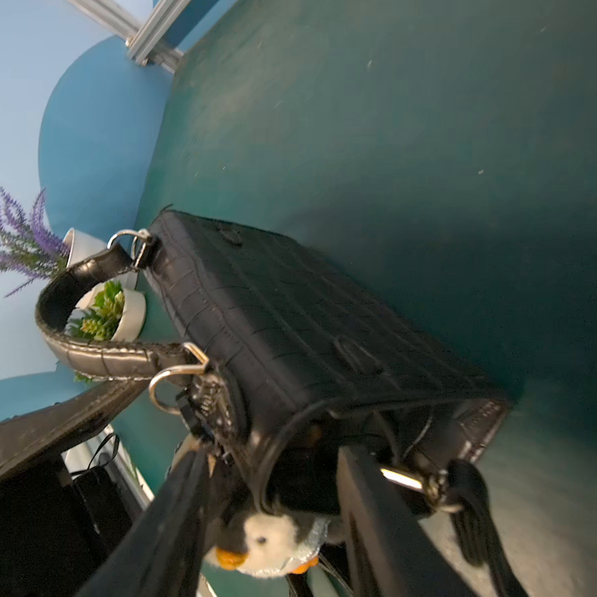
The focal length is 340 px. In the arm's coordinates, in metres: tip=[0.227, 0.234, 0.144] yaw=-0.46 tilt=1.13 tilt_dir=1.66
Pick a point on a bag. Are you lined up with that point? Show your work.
Bag: at (285, 319)
Going straight down, the gripper lands at: (267, 482)
Error right in the picture ≈ -0.017 m, ignoring height (the point only appears right of the landing spot because of the viewpoint)
Error up in the picture ≈ 0.056 m
Picture right, in the arm's axes = (cos(yaw), sin(yaw)) = (cos(-0.46), sin(-0.46)) = (0.896, -0.444)
Picture up, in the arm's axes = (-sin(yaw), cos(yaw)) = (0.444, 0.896)
Move = error right × picture right + error up × picture up = -0.017 × (0.896, -0.444) + 0.056 × (0.444, 0.896) = (0.010, 0.058) m
Target = tip + move = (0.227, 0.234) + (0.010, 0.058) = (0.237, 0.292) m
Length of the move = √(0.010² + 0.058²) = 0.059 m
Lined up (within 0.02 m)? 0.059 ≥ 0.02, so no
